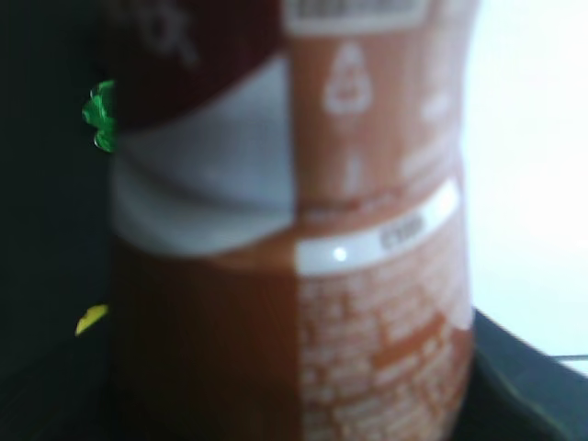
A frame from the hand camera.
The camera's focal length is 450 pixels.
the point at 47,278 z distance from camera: 31cm
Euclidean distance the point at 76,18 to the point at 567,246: 47cm
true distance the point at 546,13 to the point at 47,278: 46cm
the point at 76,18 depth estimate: 38cm
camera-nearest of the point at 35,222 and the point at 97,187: the point at 35,222
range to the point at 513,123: 41cm
